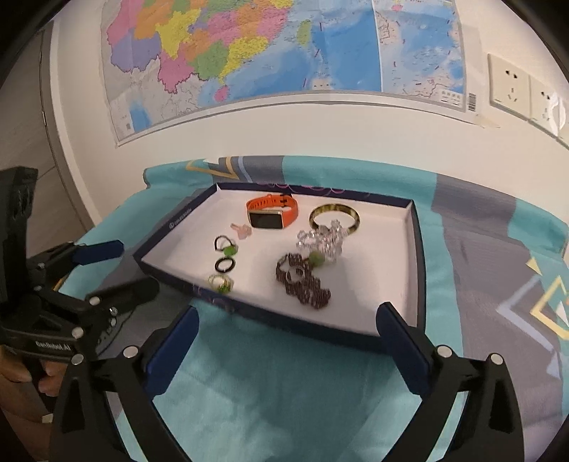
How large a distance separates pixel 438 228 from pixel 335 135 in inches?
8.15

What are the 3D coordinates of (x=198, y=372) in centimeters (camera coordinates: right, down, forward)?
(-6.9, 10.0, 14.2)

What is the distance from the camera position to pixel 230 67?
0.28m

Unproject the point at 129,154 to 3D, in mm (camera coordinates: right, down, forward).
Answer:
(-508, -299, 527)

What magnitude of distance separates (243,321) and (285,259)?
0.08 meters

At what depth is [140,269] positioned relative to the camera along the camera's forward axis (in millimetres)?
239

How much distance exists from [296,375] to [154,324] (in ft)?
0.48

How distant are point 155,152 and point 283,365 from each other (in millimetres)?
597

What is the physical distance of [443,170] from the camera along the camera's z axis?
260mm

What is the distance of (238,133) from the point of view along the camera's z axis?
1.207 ft

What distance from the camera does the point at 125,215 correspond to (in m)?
0.38

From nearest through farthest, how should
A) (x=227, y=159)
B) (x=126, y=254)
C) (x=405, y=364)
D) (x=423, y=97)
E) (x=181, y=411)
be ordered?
1. (x=405, y=364)
2. (x=181, y=411)
3. (x=423, y=97)
4. (x=126, y=254)
5. (x=227, y=159)

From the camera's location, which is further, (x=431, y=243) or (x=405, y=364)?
(x=431, y=243)

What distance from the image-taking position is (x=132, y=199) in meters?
0.44

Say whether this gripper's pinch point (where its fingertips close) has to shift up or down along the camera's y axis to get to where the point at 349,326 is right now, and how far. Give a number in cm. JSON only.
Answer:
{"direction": "down", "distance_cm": 2.7}

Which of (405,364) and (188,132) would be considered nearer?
(405,364)

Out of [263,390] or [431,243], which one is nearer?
[263,390]

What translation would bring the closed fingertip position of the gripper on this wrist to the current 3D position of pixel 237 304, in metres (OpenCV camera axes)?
(-0.038, 0.009, 0.032)

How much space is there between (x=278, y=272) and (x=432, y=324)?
0.15 metres

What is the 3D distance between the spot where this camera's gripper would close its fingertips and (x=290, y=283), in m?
0.07

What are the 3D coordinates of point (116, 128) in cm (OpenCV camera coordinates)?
(-56.1, -38.9, 47.8)

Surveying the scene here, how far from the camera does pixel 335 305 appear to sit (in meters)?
0.18

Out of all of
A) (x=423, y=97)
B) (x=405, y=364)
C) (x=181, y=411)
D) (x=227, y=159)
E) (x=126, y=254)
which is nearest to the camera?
(x=405, y=364)

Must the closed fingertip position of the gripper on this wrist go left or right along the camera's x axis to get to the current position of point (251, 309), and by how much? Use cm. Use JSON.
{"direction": "left", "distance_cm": 2.6}

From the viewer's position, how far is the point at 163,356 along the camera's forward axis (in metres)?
0.07

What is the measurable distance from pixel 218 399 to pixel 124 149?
2.515 feet

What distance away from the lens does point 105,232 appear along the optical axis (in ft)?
1.09
